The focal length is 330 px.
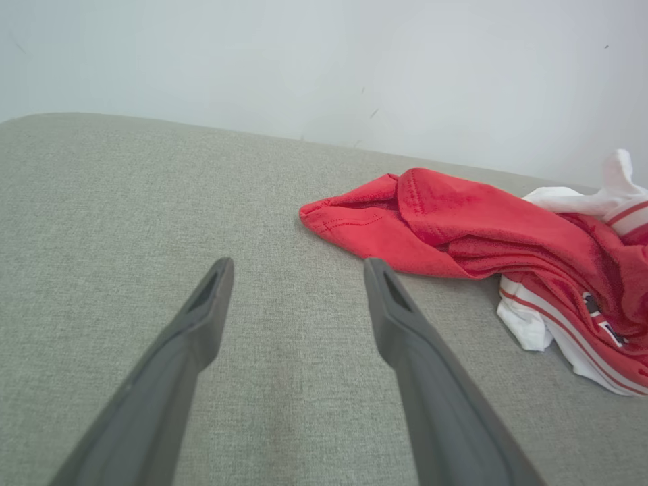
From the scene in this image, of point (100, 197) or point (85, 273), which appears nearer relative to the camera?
point (85, 273)

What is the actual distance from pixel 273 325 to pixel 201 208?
0.385 feet

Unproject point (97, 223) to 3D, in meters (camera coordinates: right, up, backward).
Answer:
(-0.161, 0.014, -0.220)

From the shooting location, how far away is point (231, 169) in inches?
12.15

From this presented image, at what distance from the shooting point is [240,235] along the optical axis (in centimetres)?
24.1

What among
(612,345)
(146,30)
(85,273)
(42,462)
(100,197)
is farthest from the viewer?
(146,30)

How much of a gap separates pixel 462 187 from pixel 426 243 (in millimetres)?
61

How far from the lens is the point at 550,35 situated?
55.0 cm

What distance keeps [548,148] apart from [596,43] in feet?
0.634

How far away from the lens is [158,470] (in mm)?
57

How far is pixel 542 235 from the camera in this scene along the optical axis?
0.226 meters

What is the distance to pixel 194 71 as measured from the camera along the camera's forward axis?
490 millimetres

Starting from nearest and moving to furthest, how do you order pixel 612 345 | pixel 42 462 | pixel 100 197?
pixel 42 462
pixel 612 345
pixel 100 197

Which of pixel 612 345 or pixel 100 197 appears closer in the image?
pixel 612 345

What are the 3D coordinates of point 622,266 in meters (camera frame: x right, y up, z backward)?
(0.172, -0.013, -0.200)

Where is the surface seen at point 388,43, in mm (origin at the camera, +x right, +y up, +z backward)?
(100, 314, -517)

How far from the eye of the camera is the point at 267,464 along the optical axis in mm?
153

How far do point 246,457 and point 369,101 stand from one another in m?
0.555

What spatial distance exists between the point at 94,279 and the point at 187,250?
5.8 cm

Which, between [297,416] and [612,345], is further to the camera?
[612,345]

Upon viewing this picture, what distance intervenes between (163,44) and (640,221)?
22.54 inches

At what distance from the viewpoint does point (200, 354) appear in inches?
3.10

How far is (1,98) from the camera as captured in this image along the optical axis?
1.510 feet
